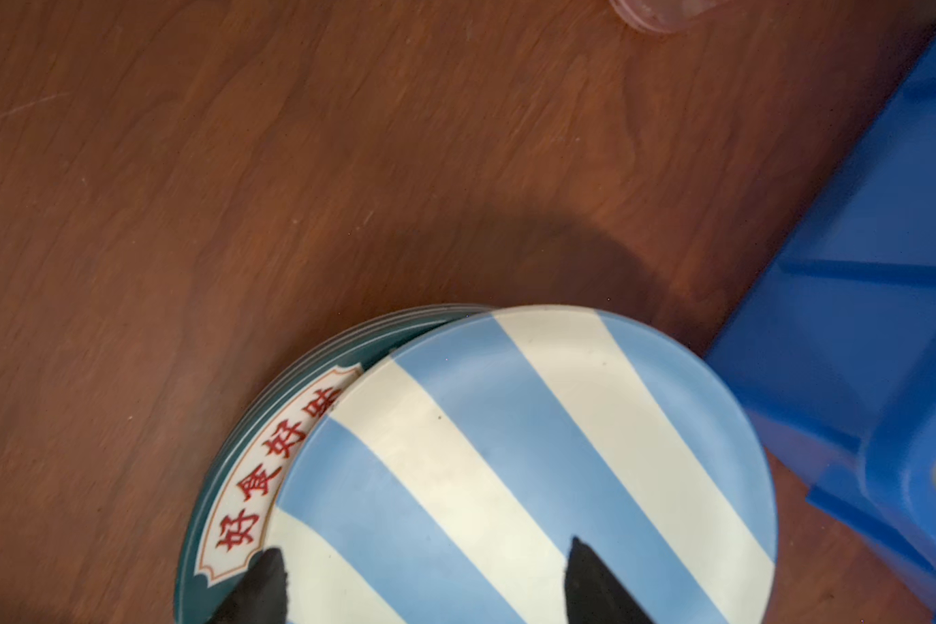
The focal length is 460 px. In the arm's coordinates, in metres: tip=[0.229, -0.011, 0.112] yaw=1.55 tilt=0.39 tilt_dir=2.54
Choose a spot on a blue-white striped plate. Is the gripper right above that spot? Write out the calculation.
Blue-white striped plate: at (542, 427)
Going straight down, the gripper lands at: (380, 429)
Error right in the image ≈ 0.061 m
Error up in the image ≈ -0.003 m
Image right, in the arm's axes = (cos(yaw), sin(yaw)) = (cos(1.55), sin(1.55)) = (0.021, 1.000)
Image up, in the arm's axes = (-sin(yaw), cos(yaw)) = (-1.000, 0.021)
Move = error right × image right + error up × image up = 0.061 × (0.021, 1.000) + (-0.003) × (-1.000, 0.021) = (0.004, 0.061) m
New position = tip + move = (0.229, -0.011) + (0.004, 0.061) = (0.233, 0.050) m
Distance to move = √(0.004² + 0.061²) = 0.061 m
Lined up (within 0.02 m)? 0.061 ≥ 0.02, so no
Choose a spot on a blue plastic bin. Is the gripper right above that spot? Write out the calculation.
Blue plastic bin: at (900, 302)
Going straight down, the gripper lands at: (380, 429)
Error right in the image ≈ 0.178 m
Error up in the image ≈ 0.043 m
Image right, in the arm's axes = (cos(yaw), sin(yaw)) = (cos(1.55), sin(1.55)) = (0.021, 1.000)
Image up, in the arm's axes = (-sin(yaw), cos(yaw)) = (-1.000, 0.021)
Move = error right × image right + error up × image up = 0.178 × (0.021, 1.000) + 0.043 × (-1.000, 0.021) = (-0.039, 0.179) m
New position = tip + move = (0.229, -0.011) + (-0.039, 0.179) = (0.190, 0.168) m
Distance to move = √((-0.039)² + 0.179²) = 0.183 m
Lined up (within 0.02 m)? 0.183 ≥ 0.02, so no
